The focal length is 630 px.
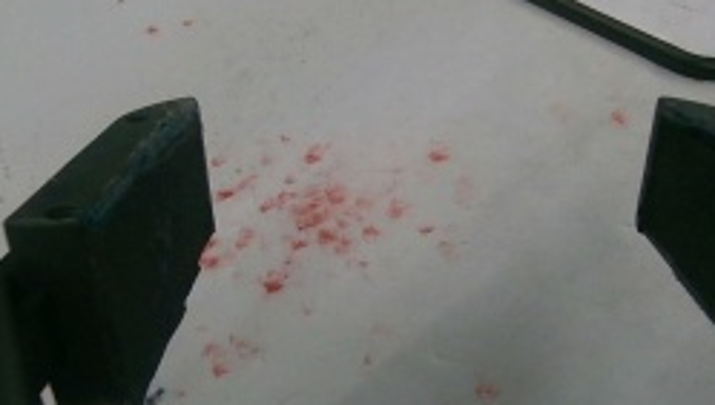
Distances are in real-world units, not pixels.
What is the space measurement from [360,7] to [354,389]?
4.63 inches

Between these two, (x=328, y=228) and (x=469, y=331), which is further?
(x=328, y=228)

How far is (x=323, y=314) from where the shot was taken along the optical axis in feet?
0.460

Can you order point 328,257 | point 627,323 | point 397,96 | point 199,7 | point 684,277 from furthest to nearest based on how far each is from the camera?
point 199,7, point 397,96, point 328,257, point 627,323, point 684,277

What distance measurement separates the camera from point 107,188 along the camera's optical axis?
8.0cm

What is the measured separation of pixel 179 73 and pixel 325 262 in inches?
3.36

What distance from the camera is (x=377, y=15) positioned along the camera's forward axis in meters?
0.189

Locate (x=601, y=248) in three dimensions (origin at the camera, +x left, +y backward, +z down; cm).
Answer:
(-5.4, -13.5, 1.0)

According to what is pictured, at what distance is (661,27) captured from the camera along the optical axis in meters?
0.159

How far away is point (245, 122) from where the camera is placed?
17.6cm

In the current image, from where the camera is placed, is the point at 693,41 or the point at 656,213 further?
the point at 693,41

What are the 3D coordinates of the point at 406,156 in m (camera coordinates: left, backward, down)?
(-0.013, -0.159, -0.012)

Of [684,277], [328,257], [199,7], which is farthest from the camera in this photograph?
[199,7]

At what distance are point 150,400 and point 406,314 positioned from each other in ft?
0.190

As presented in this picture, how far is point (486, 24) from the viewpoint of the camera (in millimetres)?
177

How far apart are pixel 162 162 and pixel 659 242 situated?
0.080 meters

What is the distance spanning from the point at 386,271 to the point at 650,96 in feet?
0.263

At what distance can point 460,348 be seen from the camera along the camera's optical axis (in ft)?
0.426

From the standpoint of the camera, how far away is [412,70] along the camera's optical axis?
0.174 meters

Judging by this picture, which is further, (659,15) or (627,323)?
(659,15)

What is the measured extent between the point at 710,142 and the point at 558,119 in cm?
6.9

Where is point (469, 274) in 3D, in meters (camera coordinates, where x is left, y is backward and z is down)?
(-0.025, -0.138, 0.016)

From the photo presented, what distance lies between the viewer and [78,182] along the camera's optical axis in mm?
82
